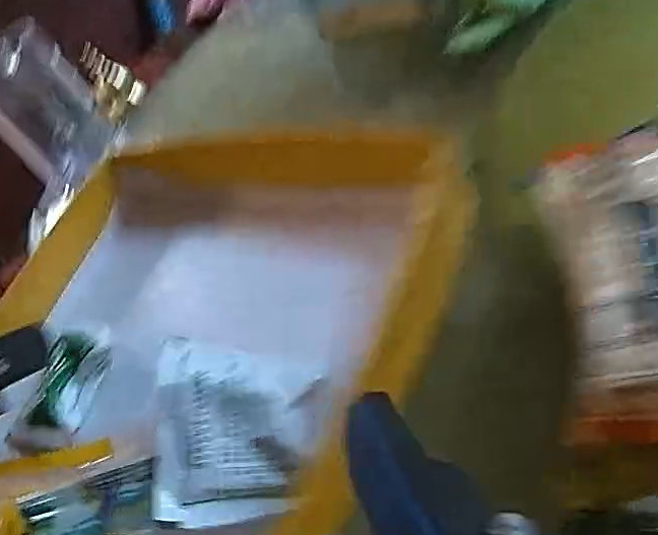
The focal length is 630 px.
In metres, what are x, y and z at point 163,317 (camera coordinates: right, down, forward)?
(-0.088, 0.027, 0.328)

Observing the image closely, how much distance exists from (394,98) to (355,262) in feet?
0.468

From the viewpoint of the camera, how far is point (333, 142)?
0.298m

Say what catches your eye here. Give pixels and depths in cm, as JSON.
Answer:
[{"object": "white printed packet", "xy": [231, 428], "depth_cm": 24.0}]

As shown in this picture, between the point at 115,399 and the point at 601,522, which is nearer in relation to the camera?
the point at 601,522

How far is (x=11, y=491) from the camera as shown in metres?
0.242

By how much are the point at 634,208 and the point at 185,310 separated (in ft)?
0.744

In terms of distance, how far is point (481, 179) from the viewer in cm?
32.1

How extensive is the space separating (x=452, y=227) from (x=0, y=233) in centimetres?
130.3

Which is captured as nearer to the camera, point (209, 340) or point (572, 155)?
point (572, 155)

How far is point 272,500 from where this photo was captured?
224mm

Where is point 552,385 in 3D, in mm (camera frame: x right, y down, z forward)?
(94, 47, 242)

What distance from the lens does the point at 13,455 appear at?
11.53 inches

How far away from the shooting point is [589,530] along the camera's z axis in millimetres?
178

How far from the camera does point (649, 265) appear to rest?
0.616 feet

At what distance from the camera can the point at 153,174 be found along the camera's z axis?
389 millimetres

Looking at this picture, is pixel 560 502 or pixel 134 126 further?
pixel 134 126

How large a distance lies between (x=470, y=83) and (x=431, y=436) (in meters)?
0.217
